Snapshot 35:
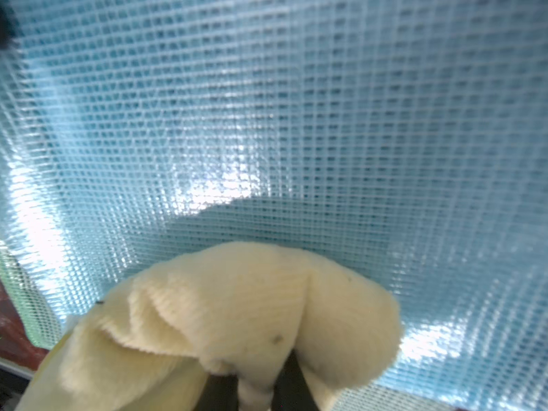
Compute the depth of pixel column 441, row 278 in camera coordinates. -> Around 8.0 centimeters.
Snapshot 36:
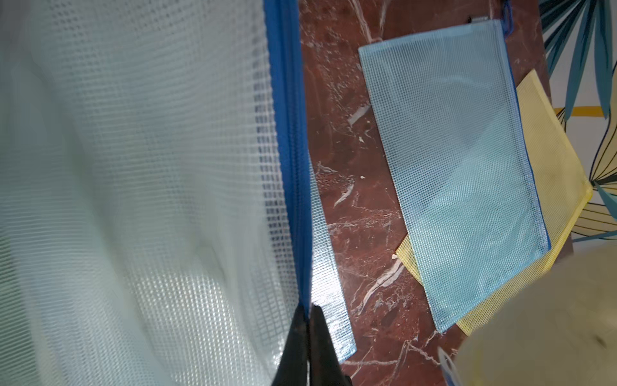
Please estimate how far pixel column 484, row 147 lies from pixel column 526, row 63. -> About 15.3 centimeters, straight-line.
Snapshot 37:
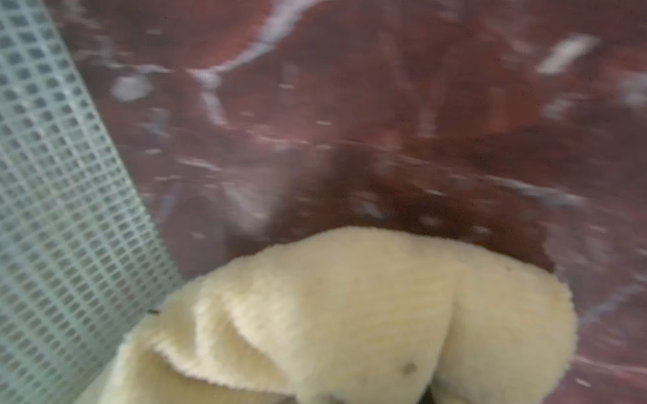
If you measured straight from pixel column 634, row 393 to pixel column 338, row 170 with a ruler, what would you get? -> Around 10.5 centimeters.
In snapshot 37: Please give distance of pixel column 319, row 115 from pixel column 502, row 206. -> That's roughly 5.4 centimeters.
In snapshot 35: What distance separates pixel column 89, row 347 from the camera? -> 7.5 centimeters or so.
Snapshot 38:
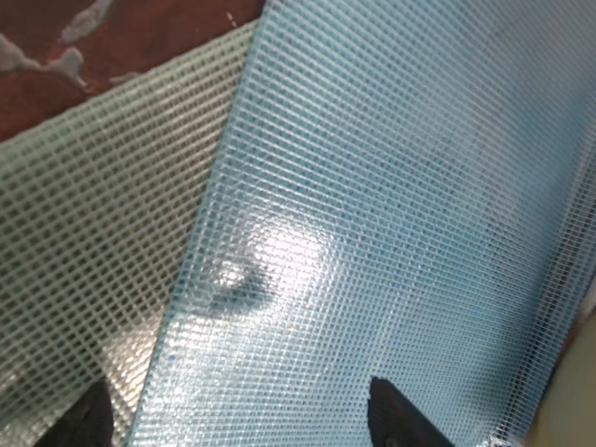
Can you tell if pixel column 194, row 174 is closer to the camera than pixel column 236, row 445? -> yep
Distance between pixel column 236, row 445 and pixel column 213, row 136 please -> I'd say 11.3 centimeters.
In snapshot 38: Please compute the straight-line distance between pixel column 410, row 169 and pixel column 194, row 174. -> It's about 8.8 centimeters.
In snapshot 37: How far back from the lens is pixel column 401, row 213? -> The depth is 9.2 centimeters.
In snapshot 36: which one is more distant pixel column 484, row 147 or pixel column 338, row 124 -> I think pixel column 484, row 147.
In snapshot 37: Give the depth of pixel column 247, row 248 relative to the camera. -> Approximately 11.8 centimeters.
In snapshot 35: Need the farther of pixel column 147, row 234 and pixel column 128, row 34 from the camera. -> It's pixel column 147, row 234.
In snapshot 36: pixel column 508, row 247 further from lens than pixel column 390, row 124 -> yep
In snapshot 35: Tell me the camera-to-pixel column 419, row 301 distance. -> Pixel column 419, row 301 sits about 8.5 centimeters away.
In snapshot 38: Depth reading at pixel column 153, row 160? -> I'd say 8.8 centimeters.
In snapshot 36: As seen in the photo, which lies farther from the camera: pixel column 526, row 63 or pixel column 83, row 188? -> pixel column 526, row 63
